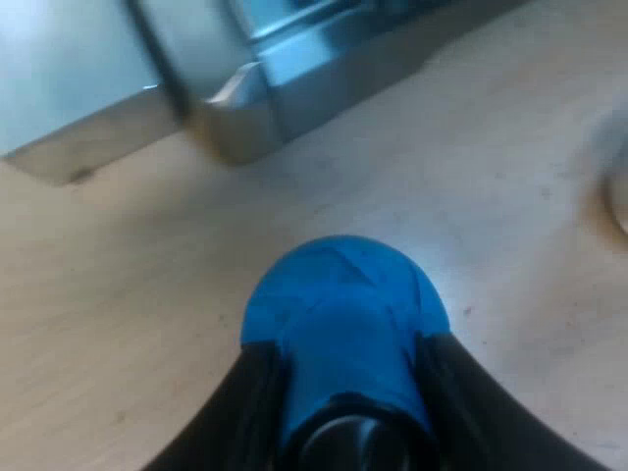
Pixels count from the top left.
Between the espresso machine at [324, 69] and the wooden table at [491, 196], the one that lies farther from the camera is the wooden table.
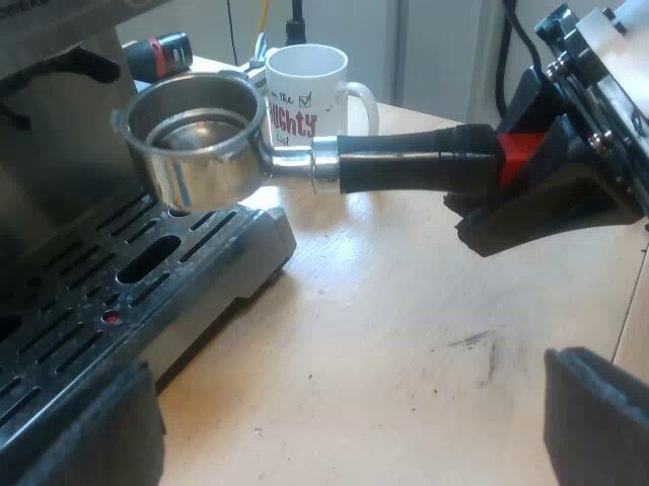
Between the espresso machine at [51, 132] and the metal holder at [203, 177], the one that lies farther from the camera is the espresso machine.
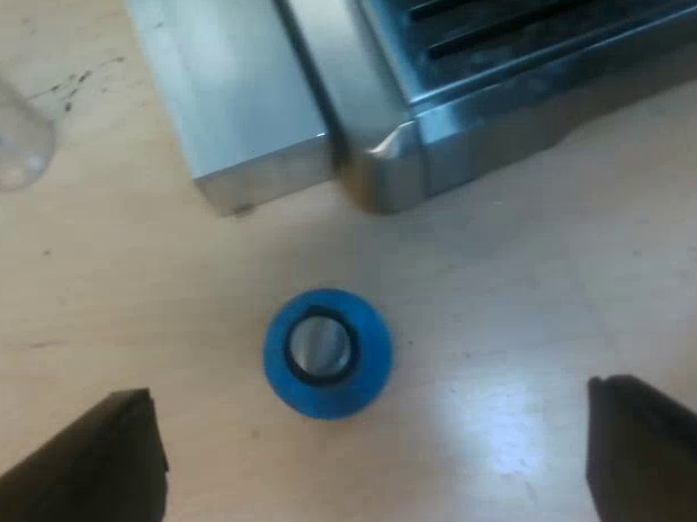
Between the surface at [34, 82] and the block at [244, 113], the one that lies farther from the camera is the surface at [34, 82].
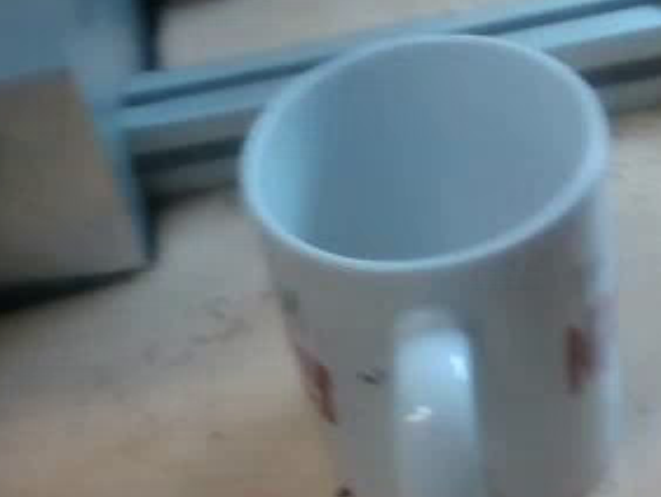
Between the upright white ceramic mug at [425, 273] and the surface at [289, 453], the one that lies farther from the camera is the surface at [289, 453].
